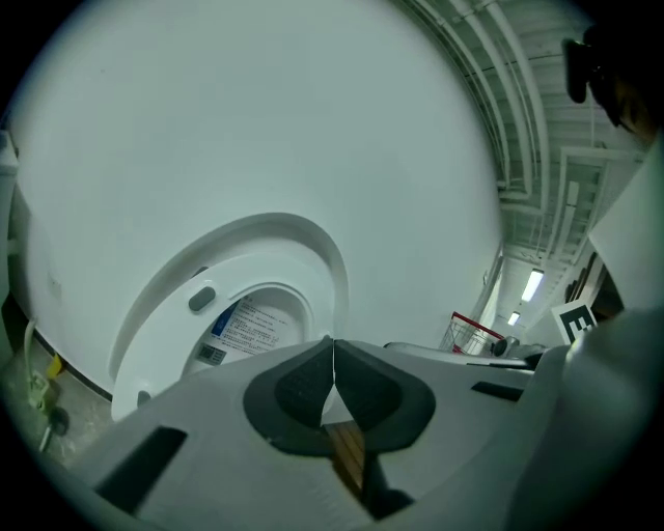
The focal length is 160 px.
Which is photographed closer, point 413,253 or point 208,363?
point 208,363

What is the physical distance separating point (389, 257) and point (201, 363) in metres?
0.532

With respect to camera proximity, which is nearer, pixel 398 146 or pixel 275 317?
pixel 275 317

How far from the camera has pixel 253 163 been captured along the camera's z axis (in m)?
0.232

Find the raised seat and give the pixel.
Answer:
(254, 281)

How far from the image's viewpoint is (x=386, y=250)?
45.5 cm

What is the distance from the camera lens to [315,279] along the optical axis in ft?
1.108

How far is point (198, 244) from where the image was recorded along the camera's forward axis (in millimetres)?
185

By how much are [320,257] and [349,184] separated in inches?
7.31

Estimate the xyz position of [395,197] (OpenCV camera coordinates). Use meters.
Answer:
(0.188, -0.194, 0.426)

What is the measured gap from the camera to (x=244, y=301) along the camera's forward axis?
25.6cm

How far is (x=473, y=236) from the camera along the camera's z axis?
829mm

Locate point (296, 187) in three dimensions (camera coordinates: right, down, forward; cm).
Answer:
(-7.0, -14.8, 28.5)

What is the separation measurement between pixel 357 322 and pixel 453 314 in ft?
3.058

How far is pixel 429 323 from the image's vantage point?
0.751 meters

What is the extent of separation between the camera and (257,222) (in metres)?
0.244

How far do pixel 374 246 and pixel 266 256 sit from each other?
28.4 cm
